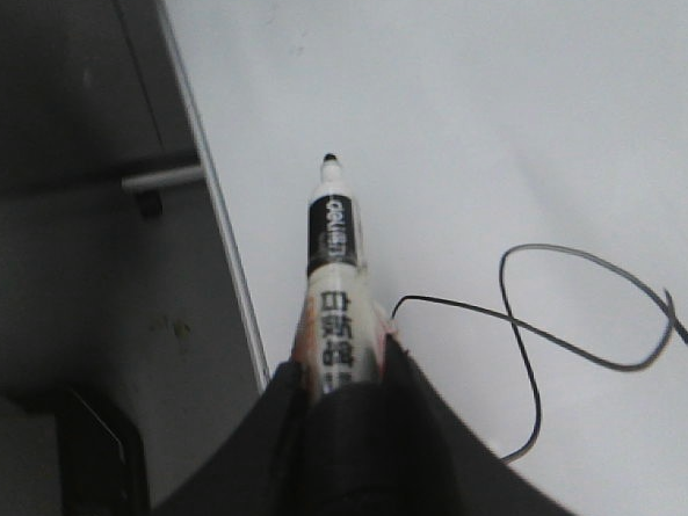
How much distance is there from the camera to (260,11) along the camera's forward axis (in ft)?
1.50

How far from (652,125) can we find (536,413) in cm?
14.6

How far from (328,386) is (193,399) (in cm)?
109.1

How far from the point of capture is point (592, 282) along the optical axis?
0.27 m

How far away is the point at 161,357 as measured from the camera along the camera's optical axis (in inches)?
45.09

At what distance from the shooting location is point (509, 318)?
0.973ft

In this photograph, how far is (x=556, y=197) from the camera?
0.929ft

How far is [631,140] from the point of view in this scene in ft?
0.87

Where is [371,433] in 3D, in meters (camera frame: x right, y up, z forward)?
(0.004, -0.026, 0.085)

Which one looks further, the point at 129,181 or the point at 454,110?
the point at 129,181

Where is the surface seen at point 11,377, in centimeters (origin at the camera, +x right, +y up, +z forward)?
(-62.1, -22.3, 107.4)

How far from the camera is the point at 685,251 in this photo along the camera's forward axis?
0.797ft

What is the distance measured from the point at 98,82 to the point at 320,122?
2.195ft

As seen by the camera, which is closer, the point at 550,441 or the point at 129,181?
the point at 550,441

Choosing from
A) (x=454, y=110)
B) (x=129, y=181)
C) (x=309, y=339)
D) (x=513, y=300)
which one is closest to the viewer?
(x=309, y=339)

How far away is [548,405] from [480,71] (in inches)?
7.13

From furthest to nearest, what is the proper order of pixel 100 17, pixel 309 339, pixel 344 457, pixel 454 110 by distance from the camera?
pixel 100 17 > pixel 454 110 > pixel 309 339 > pixel 344 457

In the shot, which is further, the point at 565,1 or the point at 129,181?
the point at 129,181

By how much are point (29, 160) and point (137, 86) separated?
0.33 metres

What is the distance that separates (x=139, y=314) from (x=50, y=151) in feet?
1.18

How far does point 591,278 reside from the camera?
0.883ft

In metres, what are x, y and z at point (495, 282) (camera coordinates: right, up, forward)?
(0.080, -0.013, 0.304)

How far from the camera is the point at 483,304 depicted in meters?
0.31
